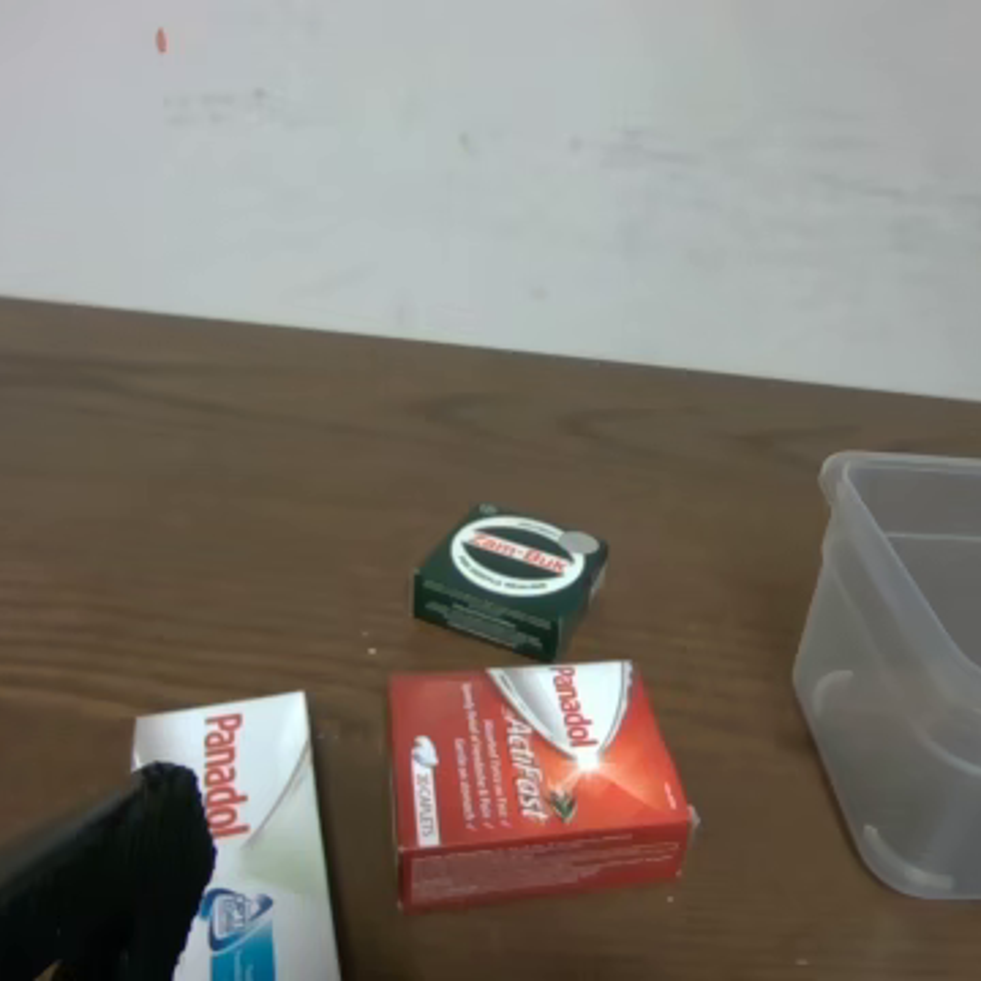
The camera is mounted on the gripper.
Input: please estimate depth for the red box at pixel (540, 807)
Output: 26.1 centimetres.
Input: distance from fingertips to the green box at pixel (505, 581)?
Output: 26.6 centimetres.
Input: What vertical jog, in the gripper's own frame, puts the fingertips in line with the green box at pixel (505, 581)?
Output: Down: 11.7 centimetres.
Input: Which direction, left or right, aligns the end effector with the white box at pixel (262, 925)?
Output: Left.
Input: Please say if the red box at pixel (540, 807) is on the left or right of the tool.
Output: Left.
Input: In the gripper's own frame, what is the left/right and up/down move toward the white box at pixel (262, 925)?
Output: Left: 8.6 centimetres, down: 12.3 centimetres.
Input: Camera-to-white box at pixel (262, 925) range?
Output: 22.1 centimetres.
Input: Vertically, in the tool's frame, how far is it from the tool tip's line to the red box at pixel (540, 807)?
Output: Down: 12.6 centimetres.
